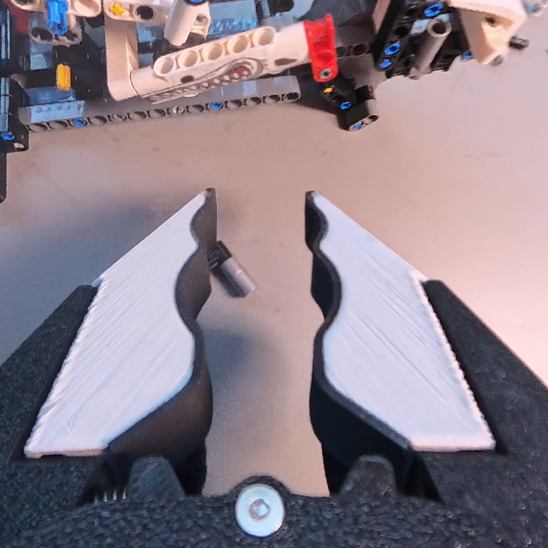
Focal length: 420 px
In the depth comparison of the spot at pixel <216, 132> and the spot at pixel <227, 511>, the closer one is the spot at pixel <227, 511>.
The spot at pixel <275, 456> is at a depth of 0.162 meters.
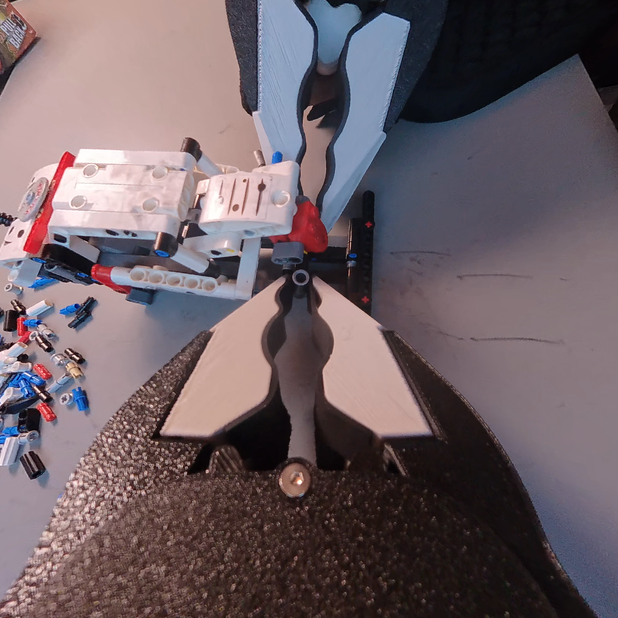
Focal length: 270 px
In the depth comparison of the spot at pixel <591, 504> and the spot at pixel <93, 87>, the closer one is the spot at pixel <591, 504>.
The spot at pixel <550, 492> is at a depth of 0.125 meters.
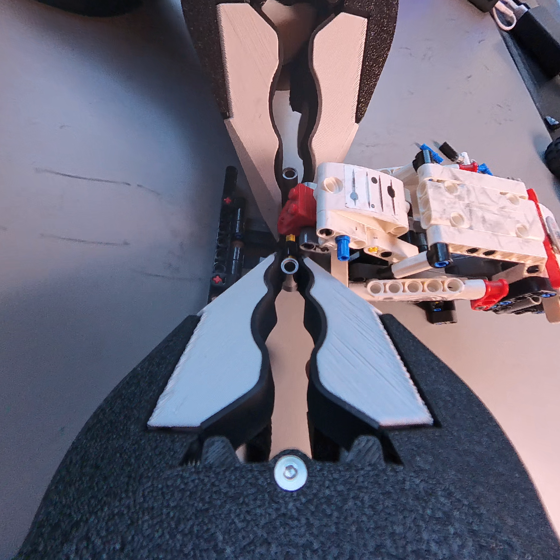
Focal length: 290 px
In the depth comparison of the spot at pixel <274, 1> and the spot at pixel <386, 125>, the closer one is the spot at pixel <274, 1>.
The spot at pixel <377, 99> is at a depth of 0.268 meters.
